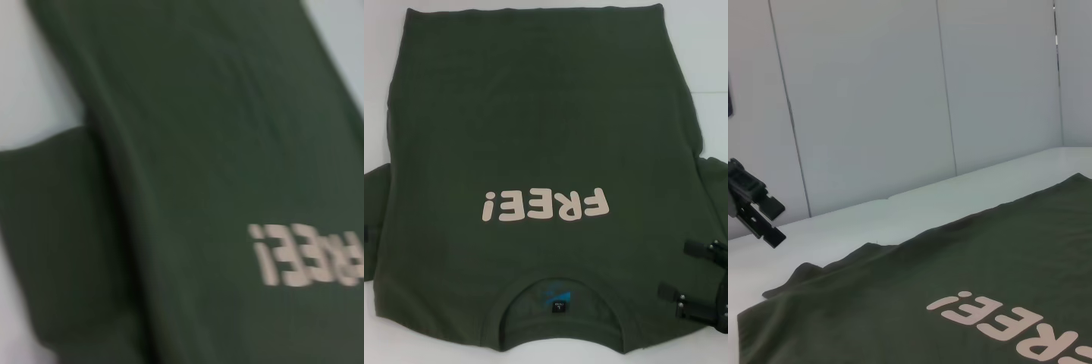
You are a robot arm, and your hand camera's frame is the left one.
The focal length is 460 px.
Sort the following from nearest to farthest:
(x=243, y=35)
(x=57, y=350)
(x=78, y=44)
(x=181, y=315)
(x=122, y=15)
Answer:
(x=57, y=350) < (x=181, y=315) < (x=78, y=44) < (x=122, y=15) < (x=243, y=35)

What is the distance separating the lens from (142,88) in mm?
367

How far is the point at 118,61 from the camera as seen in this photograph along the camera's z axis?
362mm

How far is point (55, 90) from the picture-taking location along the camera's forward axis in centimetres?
30.2

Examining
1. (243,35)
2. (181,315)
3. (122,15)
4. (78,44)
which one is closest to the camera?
(181,315)

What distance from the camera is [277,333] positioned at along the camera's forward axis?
1.094ft

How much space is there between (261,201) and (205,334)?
5.96 inches

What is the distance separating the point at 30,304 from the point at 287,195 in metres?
0.281

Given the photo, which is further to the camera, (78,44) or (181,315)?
(78,44)

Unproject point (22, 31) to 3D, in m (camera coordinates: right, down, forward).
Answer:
(-0.107, -0.101, 0.306)

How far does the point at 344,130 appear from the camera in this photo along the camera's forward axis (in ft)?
2.015

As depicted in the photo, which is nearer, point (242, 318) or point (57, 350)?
point (57, 350)

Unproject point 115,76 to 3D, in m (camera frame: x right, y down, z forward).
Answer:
(-0.051, -0.081, 0.350)

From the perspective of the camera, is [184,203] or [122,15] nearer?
[184,203]

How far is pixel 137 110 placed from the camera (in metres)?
0.350

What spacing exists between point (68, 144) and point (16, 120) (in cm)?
3.4

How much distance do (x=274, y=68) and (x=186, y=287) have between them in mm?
357

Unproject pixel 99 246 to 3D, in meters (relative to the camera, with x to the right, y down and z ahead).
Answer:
(-0.048, 0.038, 0.267)

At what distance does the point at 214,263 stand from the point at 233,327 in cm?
4.4

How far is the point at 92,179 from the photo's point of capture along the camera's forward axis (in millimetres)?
288

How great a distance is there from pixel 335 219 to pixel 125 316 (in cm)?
29.3

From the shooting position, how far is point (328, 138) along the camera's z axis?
56.9 cm

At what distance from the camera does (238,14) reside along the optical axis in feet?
1.887
